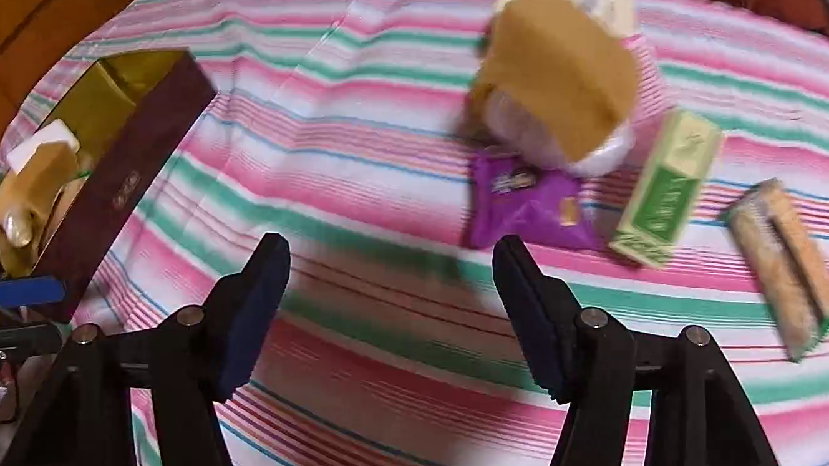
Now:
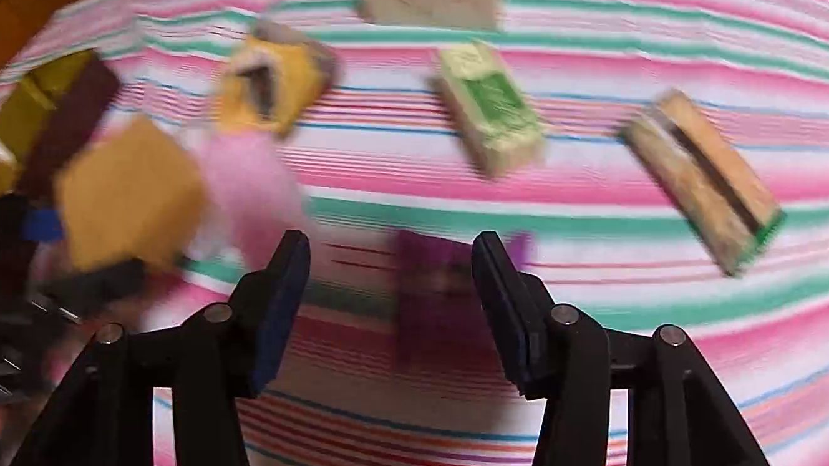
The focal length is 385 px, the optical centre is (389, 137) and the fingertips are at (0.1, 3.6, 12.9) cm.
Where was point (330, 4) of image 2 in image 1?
[449, 40]
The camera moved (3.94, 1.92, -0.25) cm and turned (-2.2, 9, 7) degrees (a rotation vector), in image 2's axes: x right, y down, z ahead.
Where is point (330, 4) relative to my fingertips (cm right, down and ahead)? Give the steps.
Same point in image 1: (449, 40)
Lens distortion: too large to triangulate
Estimated depth ≈ 30.7 cm
Right of the camera ≈ -5.0 cm
Down from the camera ≈ -11.2 cm
Offset = (right, down, depth) - fingertips = (-5.0, -11.2, 30.7) - (0.1, 3.6, 12.9) = (-5.1, -14.8, 17.8) cm
Would closing now pinch that exact spot? no
